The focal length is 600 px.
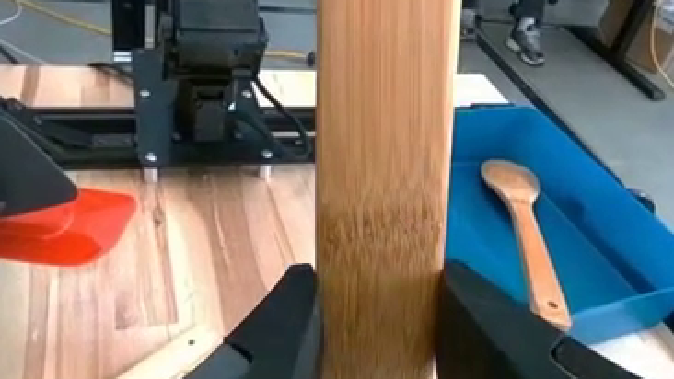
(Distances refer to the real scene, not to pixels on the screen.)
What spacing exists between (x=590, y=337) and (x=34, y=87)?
0.579m

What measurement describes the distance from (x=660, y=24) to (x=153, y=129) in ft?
10.607

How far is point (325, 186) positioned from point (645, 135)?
2.908 metres

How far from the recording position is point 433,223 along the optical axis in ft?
0.313

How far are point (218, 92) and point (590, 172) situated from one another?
14.34 inches

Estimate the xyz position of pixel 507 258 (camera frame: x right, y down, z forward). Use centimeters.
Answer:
(15.4, 6.3, 54.6)

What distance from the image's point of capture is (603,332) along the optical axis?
0.466 m

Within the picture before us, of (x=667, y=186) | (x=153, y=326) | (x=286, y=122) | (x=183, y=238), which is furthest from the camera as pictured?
(x=667, y=186)

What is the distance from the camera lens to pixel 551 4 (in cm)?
356.4

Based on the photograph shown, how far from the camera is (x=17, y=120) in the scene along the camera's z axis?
48.7cm

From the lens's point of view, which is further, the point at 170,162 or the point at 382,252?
the point at 170,162

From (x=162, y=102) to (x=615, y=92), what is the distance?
2826 millimetres

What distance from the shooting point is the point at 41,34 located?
2.355 meters

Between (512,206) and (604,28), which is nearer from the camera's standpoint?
(512,206)

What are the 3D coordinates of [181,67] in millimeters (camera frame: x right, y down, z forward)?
(-131, -103, 496)

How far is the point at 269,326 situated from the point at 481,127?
23.16 inches

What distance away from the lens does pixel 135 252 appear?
1.549 feet

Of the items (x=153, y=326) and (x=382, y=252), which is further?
(x=153, y=326)

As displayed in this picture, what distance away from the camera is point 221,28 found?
0.485m

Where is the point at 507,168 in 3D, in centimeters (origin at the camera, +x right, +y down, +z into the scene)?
(17.9, -2.3, 63.2)

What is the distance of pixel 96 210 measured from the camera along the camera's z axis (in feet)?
1.214

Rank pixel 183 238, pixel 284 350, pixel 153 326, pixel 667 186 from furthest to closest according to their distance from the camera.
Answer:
pixel 667 186
pixel 183 238
pixel 153 326
pixel 284 350

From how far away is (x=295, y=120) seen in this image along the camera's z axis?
62.5 cm
